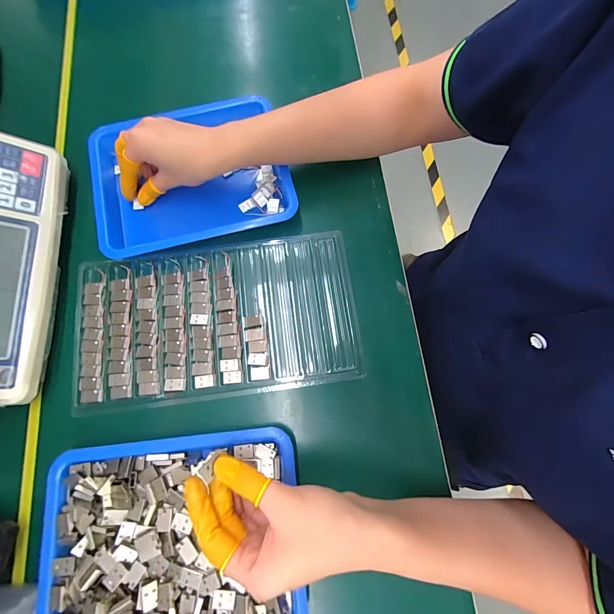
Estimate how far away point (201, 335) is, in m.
0.333
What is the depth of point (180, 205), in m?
0.354
